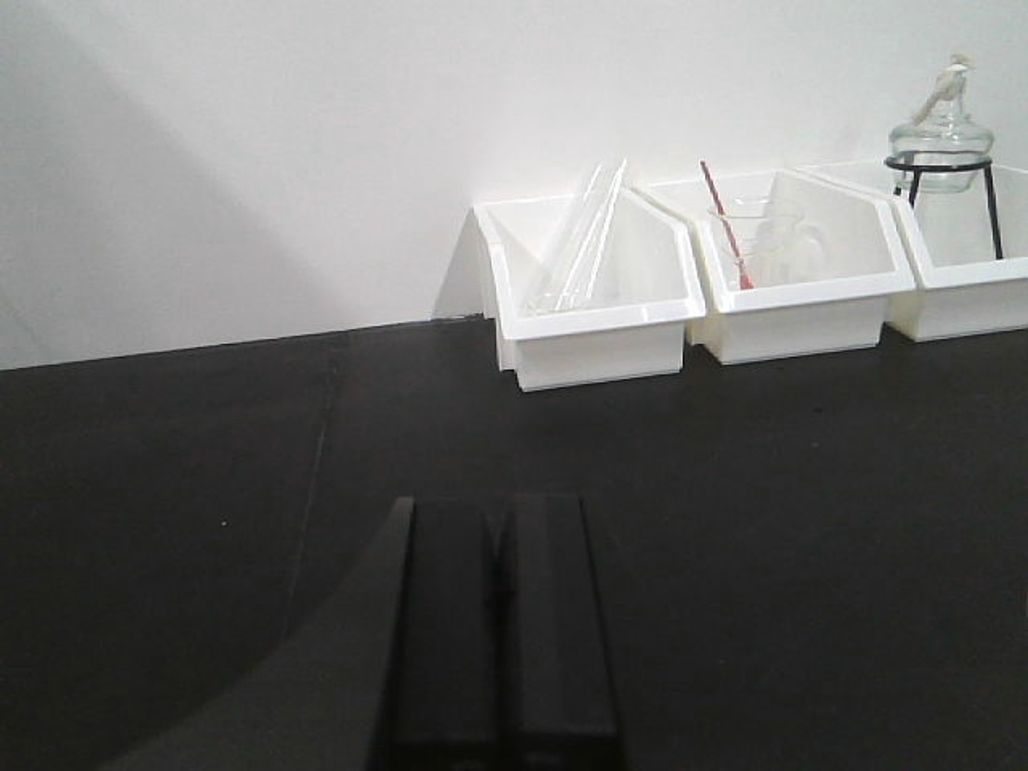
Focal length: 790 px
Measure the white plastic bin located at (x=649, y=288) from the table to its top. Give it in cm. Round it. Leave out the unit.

11

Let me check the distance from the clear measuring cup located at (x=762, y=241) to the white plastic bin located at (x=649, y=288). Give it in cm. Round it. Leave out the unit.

19

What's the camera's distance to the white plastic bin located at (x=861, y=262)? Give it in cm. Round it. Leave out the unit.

65

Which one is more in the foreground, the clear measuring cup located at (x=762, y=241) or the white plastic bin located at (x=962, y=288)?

white plastic bin

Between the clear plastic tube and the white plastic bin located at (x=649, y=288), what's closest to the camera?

white plastic bin

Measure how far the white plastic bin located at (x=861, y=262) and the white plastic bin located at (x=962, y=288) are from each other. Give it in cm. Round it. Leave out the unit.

7

